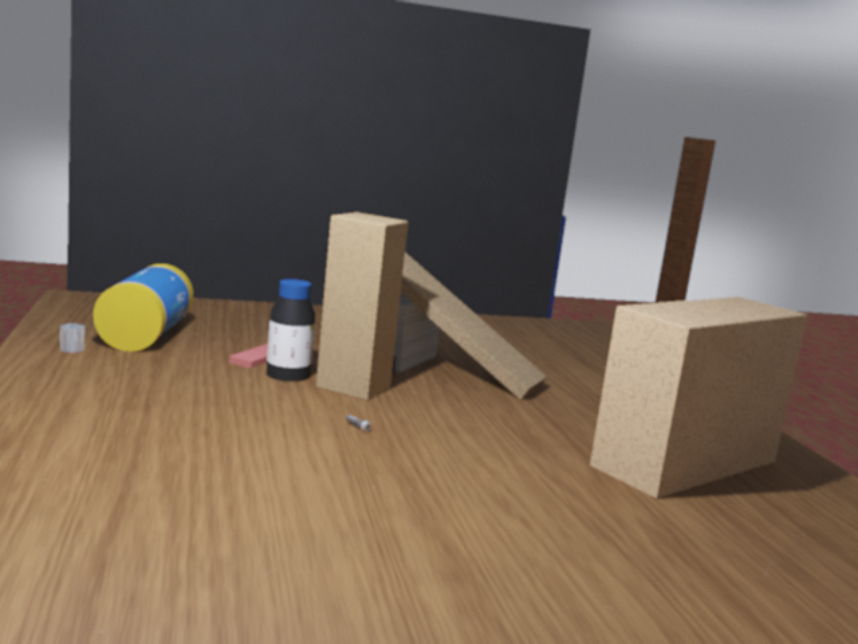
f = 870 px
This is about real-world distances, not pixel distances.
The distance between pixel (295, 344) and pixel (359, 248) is 12.0 cm.
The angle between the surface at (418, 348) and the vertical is 0°.
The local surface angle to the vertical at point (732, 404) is 0°.
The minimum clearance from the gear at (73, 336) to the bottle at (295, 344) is 18.7 cm.
